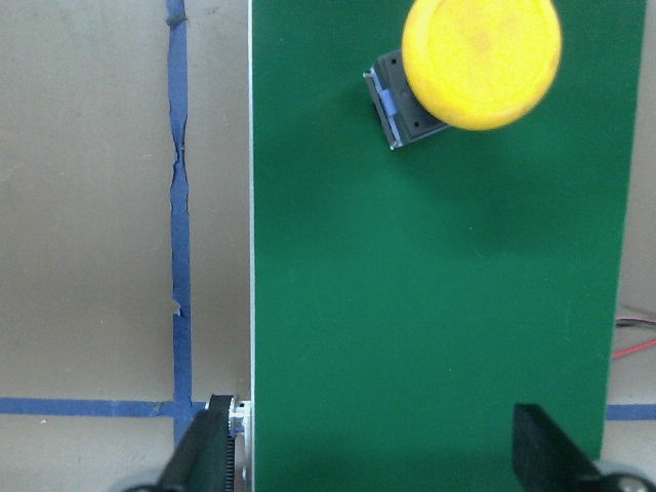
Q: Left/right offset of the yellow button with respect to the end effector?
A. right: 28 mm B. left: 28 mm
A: A
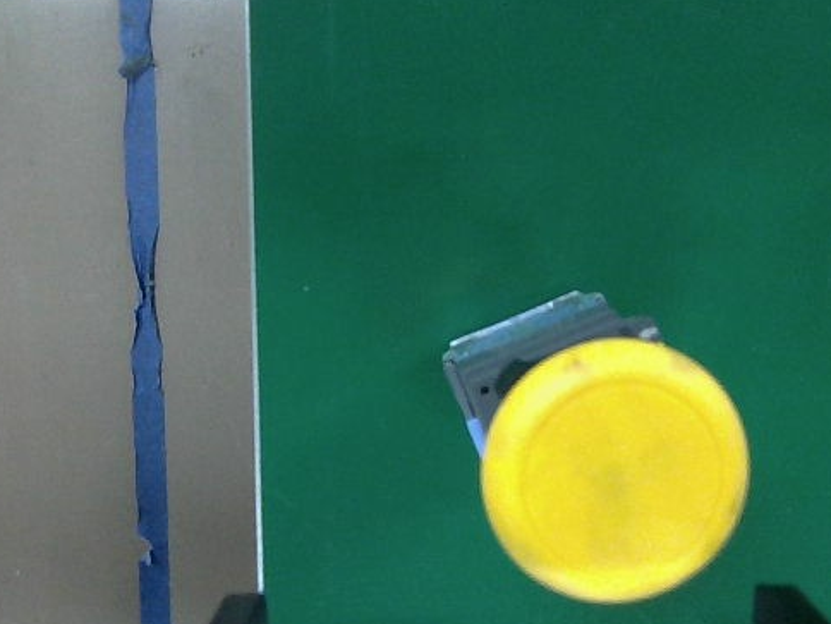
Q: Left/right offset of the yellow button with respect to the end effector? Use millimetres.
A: right: 18 mm
